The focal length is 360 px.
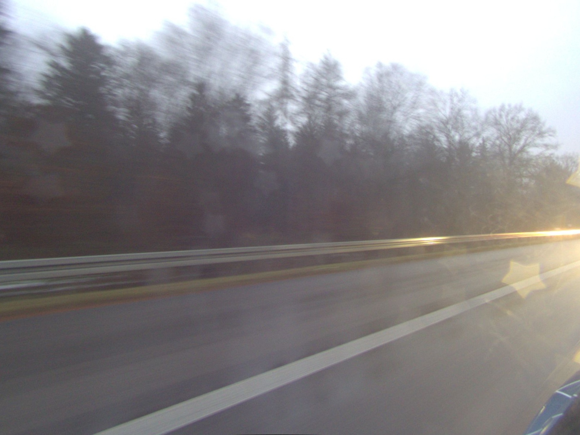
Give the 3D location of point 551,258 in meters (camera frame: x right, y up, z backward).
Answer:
(10.12, -1.53, -14.27)

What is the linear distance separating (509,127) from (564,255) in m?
53.4

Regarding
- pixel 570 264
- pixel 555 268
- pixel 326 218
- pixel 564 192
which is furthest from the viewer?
pixel 564 192

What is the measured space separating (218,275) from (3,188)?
7087mm

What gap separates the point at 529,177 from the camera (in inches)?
2310

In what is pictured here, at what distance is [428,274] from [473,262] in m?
4.03

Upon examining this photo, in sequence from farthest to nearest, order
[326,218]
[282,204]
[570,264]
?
[282,204] > [326,218] > [570,264]

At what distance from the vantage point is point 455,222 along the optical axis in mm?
26275

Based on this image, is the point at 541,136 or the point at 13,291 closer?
the point at 13,291

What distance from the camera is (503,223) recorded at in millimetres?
36416

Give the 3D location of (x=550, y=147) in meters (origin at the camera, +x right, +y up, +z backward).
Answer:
(43.05, 11.18, -60.95)

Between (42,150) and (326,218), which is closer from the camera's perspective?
(42,150)

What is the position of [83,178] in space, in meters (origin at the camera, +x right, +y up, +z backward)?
(-6.14, 1.10, -10.46)

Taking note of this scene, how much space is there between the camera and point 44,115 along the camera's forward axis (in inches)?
361

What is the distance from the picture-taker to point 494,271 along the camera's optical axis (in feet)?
34.3

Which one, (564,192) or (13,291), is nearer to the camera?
(13,291)

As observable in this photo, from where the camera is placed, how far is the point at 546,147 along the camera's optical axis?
6137 cm

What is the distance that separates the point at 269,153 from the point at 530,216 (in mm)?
33968

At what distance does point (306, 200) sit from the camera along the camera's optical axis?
37293mm

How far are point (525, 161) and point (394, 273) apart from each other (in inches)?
2596

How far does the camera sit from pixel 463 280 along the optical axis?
29.6ft

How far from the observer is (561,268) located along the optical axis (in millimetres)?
11541

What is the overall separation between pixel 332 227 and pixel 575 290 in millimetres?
11142
